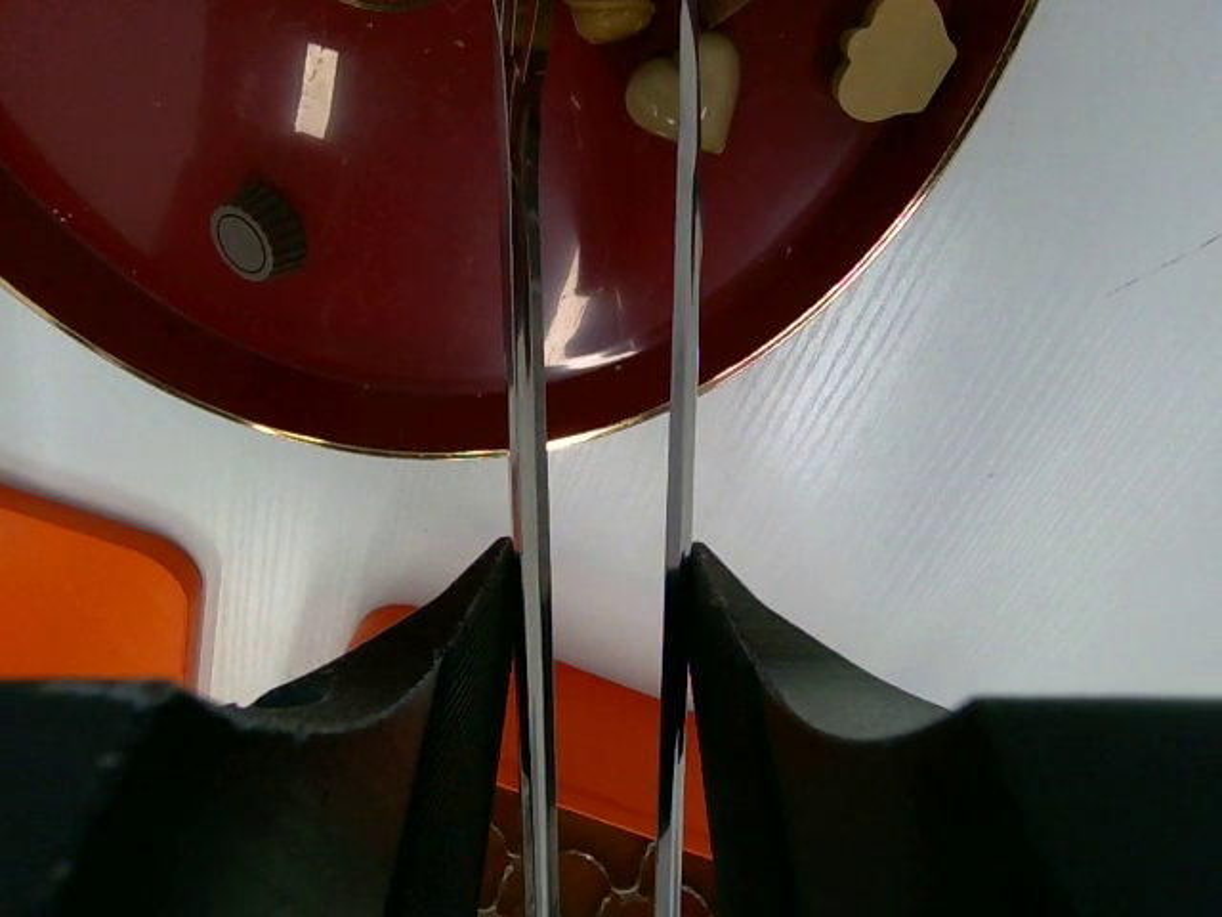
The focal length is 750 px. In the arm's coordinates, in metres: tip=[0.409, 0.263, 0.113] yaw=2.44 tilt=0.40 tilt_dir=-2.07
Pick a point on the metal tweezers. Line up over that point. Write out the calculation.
Metal tweezers: at (684, 358)
Spot straight below the gripper: (625, 408)
Error right in the picture ≈ 0.016 m
Error up in the picture ≈ 0.014 m
Picture right, in the arm's axes = (cos(yaw), sin(yaw)) = (cos(2.44), sin(2.44)) = (-0.764, 0.645)
Picture up, in the arm's axes = (-sin(yaw), cos(yaw)) = (-0.645, -0.764)
Move = error right · picture right + error up · picture up = 0.016 · (-0.764, 0.645) + 0.014 · (-0.645, -0.764) = (-0.021, 0.000) m
Target = tip + move = (0.409, 0.263) + (-0.021, 0.000) = (0.388, 0.263) m
Length of the move = √((-0.021)² + 0.000²) = 0.021 m
Lined up already (within 0.02 m)? 0.021 ≥ 0.02, so no
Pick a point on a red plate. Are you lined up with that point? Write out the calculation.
Red plate: at (142, 109)
Spot straight below the gripper: (625, 408)
Error right in the picture ≈ -0.134 m
Error up in the picture ≈ 0.074 m
Picture right, in the arm's axes = (cos(yaw), sin(yaw)) = (cos(2.44), sin(2.44)) = (-0.764, 0.645)
Picture up, in the arm's axes = (-sin(yaw), cos(yaw)) = (-0.645, -0.764)
Move = error right · picture right + error up · picture up = -0.134 · (-0.764, 0.645) + 0.074 · (-0.645, -0.764) = (0.055, -0.143) m
Target = tip + move = (0.409, 0.263) + (0.055, -0.143) = (0.464, 0.120) m
Length of the move = √(0.055² + (-0.143)²) = 0.153 m
Lined up (within 0.02 m)? 0.153 ≥ 0.02, so no
